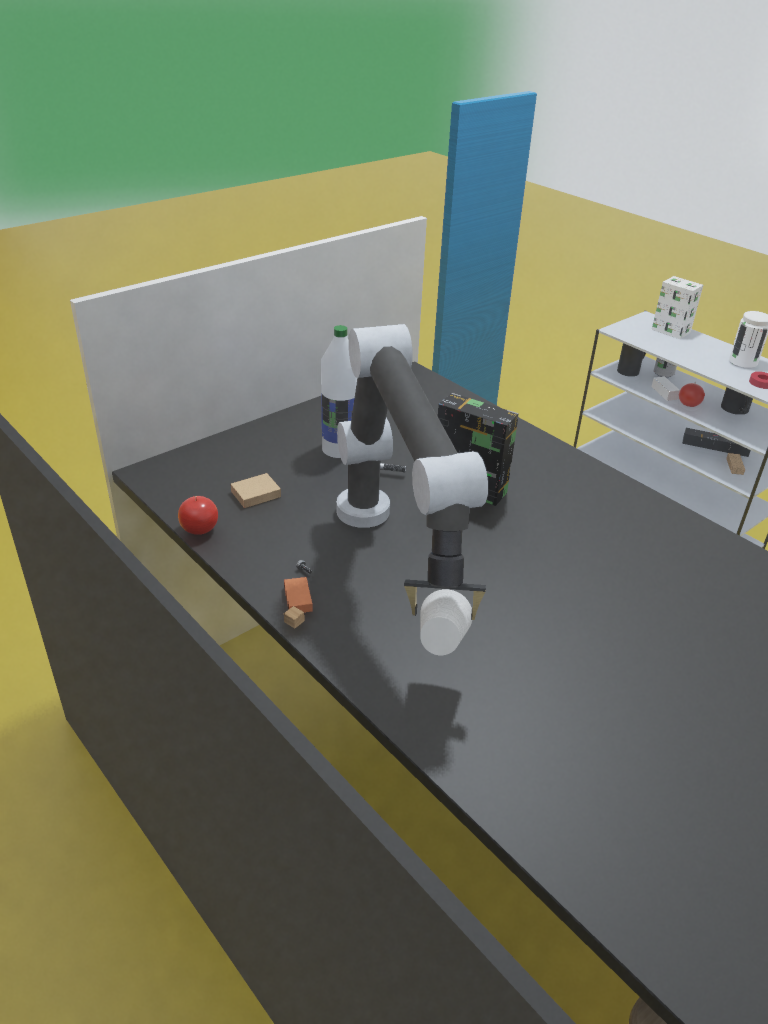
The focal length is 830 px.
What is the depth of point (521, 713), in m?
1.376
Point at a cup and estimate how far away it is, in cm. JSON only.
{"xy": [444, 621], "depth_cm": 129.2}
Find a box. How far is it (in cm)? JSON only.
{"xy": [482, 437], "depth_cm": 177.0}
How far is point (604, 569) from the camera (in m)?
1.682
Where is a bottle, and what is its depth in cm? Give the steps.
Location: (336, 390)
Edge pixels: (339, 325), (339, 457)
Apparent span = 457 - 325 = 132 px
Real span: about 31.7 cm
Depth = focal length * real span / apparent span = 830 * 31.7 / 132 = 199.3 cm
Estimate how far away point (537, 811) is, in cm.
122.9
